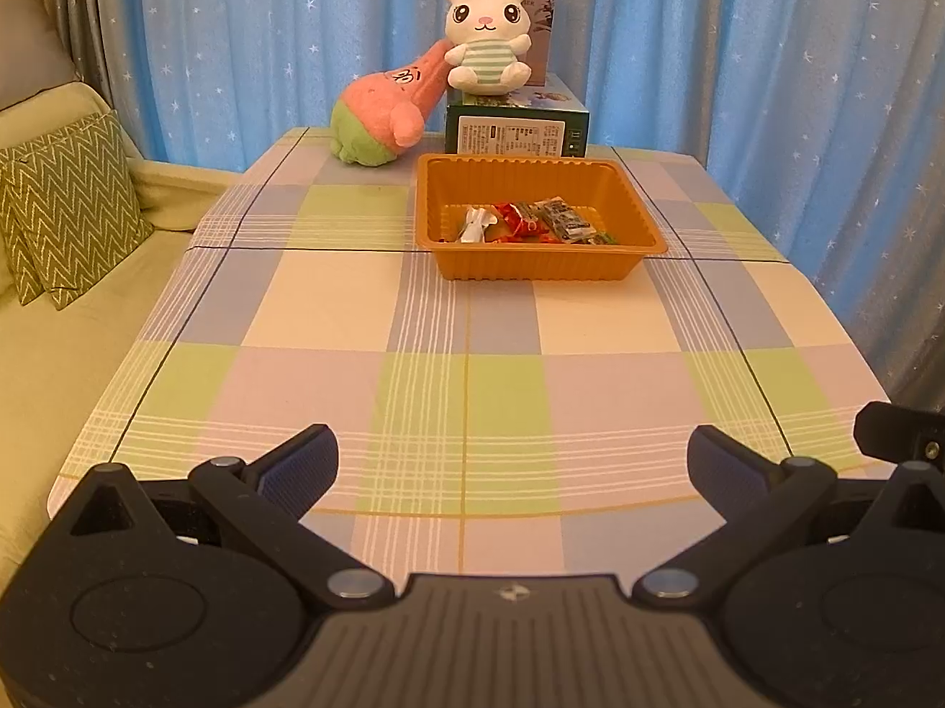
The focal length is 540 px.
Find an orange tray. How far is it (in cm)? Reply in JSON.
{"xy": [539, 269], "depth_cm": 58.9}
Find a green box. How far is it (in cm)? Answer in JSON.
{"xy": [517, 136], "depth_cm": 74.0}
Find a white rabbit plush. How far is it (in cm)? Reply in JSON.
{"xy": [489, 39], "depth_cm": 69.6}
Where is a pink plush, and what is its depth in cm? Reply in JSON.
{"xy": [384, 114], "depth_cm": 75.5}
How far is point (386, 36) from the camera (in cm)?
102.0
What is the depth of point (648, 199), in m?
0.806
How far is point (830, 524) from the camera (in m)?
0.080
